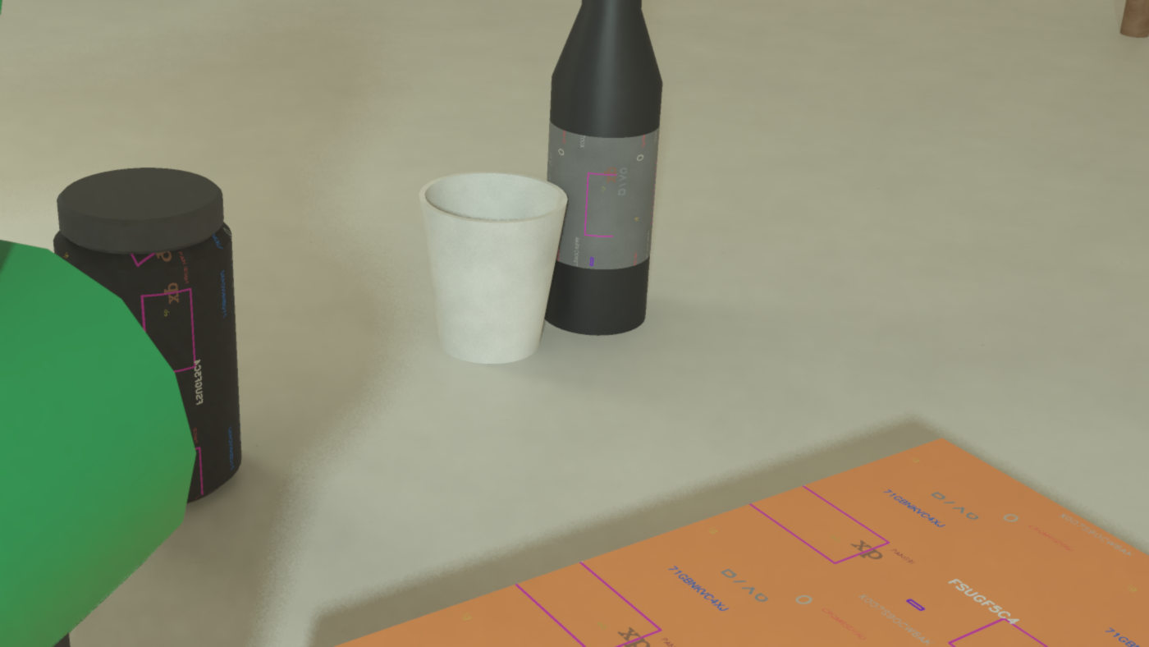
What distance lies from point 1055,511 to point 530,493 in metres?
0.23

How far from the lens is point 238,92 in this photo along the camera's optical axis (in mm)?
1264

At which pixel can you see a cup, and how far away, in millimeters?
(491, 260), 805 millimeters

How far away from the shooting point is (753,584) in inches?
22.02

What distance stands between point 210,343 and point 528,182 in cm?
24.3

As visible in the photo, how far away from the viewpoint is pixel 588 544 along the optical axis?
26.91 inches

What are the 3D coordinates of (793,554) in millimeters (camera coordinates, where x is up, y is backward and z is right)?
(-85, -578, 80)

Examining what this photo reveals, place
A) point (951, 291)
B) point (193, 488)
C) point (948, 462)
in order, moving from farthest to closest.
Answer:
point (951, 291) > point (193, 488) > point (948, 462)

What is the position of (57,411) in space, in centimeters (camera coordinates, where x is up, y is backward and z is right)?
(-1.7, -30.9, -10.1)

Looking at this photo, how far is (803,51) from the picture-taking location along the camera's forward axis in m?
1.47

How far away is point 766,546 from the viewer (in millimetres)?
582

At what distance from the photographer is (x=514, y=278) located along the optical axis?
814mm

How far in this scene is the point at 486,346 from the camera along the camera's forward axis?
0.83 metres

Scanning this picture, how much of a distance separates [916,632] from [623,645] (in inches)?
3.99

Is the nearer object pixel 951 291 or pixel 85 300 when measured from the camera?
pixel 85 300

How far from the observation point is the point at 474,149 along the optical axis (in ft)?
3.81

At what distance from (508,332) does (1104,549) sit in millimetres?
344

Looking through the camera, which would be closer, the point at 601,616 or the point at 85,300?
the point at 85,300
